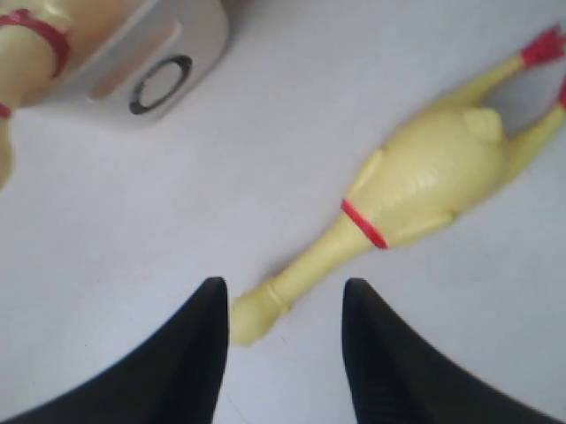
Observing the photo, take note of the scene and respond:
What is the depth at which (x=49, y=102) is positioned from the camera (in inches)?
10.52

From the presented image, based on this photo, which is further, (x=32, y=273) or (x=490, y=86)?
(x=32, y=273)

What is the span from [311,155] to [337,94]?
0.06m

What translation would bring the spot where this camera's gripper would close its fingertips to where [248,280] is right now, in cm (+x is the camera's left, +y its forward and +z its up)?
(3.1, 26.4, -4.6)

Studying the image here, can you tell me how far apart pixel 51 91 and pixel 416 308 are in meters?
0.31

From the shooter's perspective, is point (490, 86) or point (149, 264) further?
point (149, 264)

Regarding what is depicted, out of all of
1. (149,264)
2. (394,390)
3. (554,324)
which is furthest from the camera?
(149,264)

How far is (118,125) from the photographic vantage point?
36.6 cm

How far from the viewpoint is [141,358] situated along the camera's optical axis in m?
0.08

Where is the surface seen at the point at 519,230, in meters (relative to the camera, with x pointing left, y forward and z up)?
(-0.188, 0.348, -0.030)

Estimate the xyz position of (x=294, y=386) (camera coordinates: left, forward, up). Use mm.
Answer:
(-11, 375, -166)

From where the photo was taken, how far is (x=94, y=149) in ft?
1.37

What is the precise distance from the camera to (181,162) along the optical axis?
401 mm

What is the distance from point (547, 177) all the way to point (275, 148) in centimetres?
22.0

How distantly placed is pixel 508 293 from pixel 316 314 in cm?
15.3

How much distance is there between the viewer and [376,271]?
36.5 cm

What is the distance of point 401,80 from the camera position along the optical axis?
372 mm

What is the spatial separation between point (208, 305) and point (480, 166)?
0.24m

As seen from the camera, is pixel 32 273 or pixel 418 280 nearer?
pixel 418 280

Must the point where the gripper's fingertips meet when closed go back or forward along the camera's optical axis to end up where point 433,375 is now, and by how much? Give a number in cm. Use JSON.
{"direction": "back", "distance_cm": 4.7}

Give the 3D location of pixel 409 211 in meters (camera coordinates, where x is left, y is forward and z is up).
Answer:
(-0.090, 0.307, -0.014)

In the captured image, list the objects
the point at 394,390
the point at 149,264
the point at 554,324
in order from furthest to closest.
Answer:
the point at 149,264 > the point at 554,324 > the point at 394,390

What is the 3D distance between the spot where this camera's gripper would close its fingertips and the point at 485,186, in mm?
222

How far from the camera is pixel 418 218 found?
30.8 centimetres

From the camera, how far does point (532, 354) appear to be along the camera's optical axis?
34.2 centimetres

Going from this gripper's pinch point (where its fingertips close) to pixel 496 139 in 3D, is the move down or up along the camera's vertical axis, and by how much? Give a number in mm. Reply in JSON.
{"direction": "up", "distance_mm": 66}

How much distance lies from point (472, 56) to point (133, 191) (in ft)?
1.05
